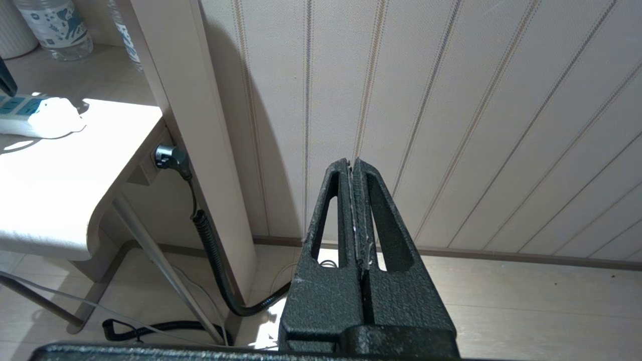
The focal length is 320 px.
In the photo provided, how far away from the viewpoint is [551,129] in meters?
0.608

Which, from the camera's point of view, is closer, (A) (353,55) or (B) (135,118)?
(B) (135,118)

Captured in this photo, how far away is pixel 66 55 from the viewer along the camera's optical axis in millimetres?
497

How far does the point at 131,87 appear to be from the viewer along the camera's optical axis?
0.464m

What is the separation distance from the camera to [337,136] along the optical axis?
68.7cm

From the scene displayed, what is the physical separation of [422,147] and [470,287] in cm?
60.4

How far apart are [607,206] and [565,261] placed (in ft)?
1.114

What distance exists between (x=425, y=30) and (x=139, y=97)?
432mm

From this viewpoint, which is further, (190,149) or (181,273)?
(181,273)

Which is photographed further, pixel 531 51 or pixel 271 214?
pixel 271 214

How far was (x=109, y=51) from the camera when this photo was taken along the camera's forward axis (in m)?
0.530

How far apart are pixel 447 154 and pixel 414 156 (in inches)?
2.68

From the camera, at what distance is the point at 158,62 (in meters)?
0.372

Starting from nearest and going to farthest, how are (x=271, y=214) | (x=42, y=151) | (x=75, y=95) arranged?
(x=42, y=151) → (x=75, y=95) → (x=271, y=214)

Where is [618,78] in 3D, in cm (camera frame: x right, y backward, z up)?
(48.1, -52.0, 16.6)

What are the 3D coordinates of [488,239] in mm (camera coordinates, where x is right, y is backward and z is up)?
(481, -932, -170)

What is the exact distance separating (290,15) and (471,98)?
34.3 centimetres

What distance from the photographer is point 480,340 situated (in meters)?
0.937

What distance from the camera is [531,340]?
3.072 ft

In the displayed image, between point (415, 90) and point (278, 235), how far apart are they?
0.661m

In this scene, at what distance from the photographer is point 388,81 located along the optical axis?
22.51 inches

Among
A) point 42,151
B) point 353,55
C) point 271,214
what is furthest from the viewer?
point 271,214

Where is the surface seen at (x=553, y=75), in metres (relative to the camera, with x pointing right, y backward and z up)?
(0.381, -0.526, 0.173)
